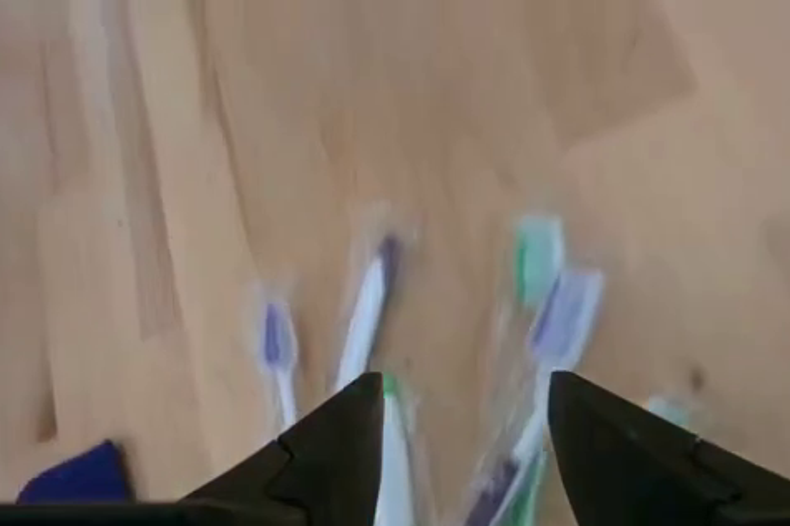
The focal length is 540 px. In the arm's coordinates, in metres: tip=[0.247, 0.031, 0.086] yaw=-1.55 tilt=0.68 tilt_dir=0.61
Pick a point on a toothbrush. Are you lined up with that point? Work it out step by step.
Toothbrush: pixel (563, 326)
Where the gripper would land if lowered straight down: (543, 395)
Offset right in the image ~ 0.007 m
Offset up in the image ~ 0.023 m
Image right, in the arm's axes = (cos(yaw), sin(yaw)) = (cos(-1.55), sin(-1.55)) = (0.021, -1.000)
Image up, in the arm's axes = (-sin(yaw), cos(yaw)) = (1.000, 0.021)
Move = offset right * image right + offset up * image up = 0.007 * (0.021, -1.000) + 0.023 * (1.000, 0.021) = (0.023, -0.007) m
Goal = tip + move = (0.247, 0.031) + (0.023, -0.007) = (0.270, 0.024) m
Length of the move = sqrt(0.023**2 + (-0.007)**2) = 0.024 m
Lined up (within 0.02 m)? 0.024 >= 0.02, so no
